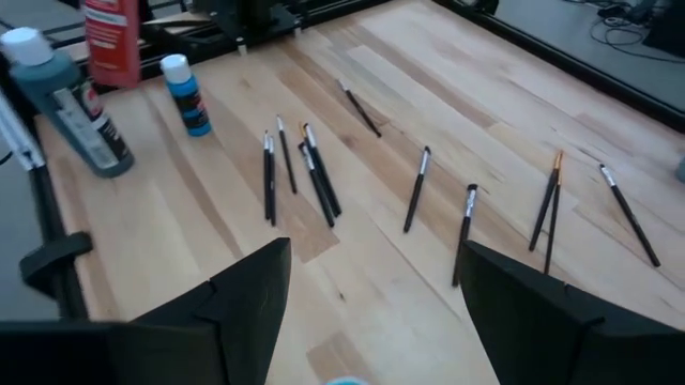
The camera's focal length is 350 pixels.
the white cap seen at 174,65 grasp width:
28 millimeters
closer one (the bottle seen at 54,85, the white cap seen at 174,65):
the bottle
